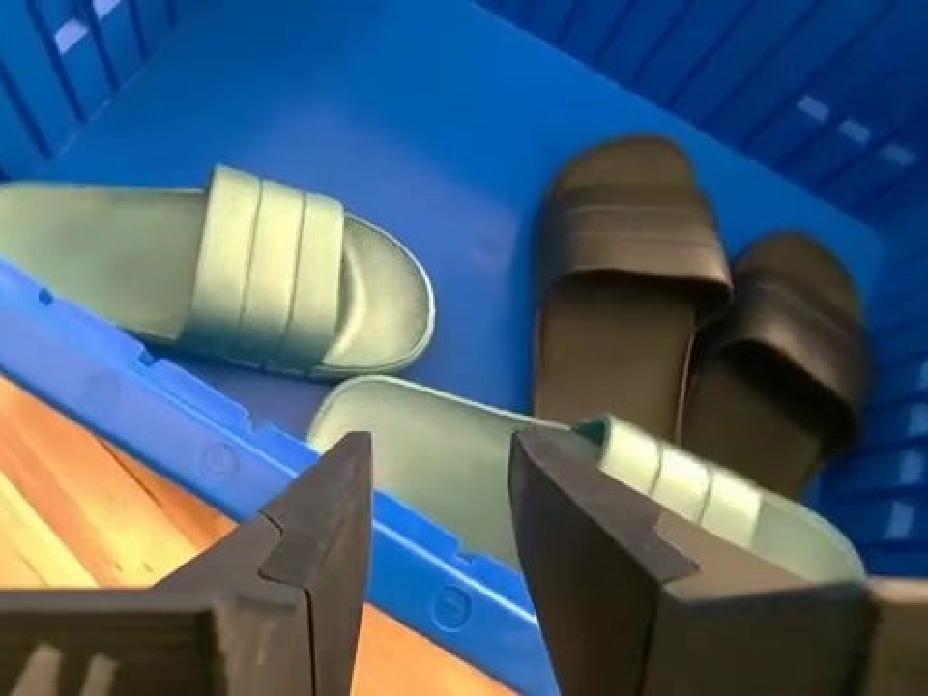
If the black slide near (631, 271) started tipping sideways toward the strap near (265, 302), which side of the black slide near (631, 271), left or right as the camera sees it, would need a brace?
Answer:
left
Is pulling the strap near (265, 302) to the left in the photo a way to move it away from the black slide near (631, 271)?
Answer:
yes
